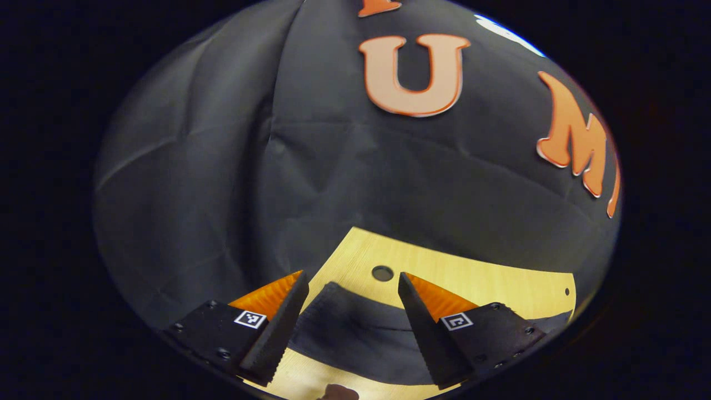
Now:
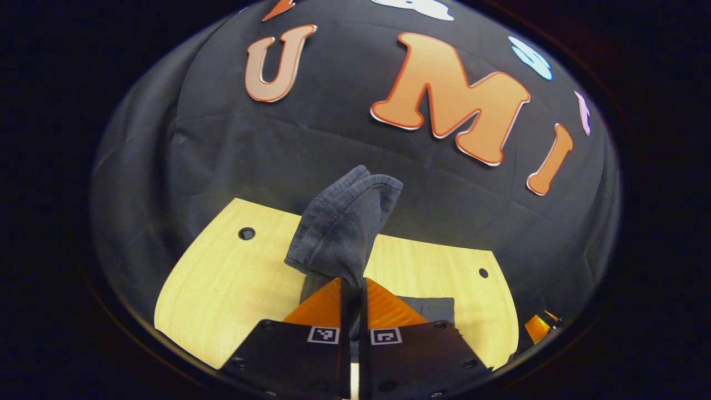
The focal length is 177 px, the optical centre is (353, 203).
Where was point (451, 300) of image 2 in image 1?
out of view
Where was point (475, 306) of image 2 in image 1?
out of view
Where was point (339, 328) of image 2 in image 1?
on the gripper
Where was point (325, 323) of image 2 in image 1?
on the gripper
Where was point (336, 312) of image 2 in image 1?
on the gripper
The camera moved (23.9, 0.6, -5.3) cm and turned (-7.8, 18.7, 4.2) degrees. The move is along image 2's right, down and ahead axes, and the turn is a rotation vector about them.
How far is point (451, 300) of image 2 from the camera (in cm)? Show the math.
Same point in image 1: out of view, so can't triangulate
Depth ≈ 40.0 cm
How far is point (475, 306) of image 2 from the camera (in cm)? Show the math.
Same point in image 1: out of view, so can't triangulate
Depth ≈ 38.2 cm
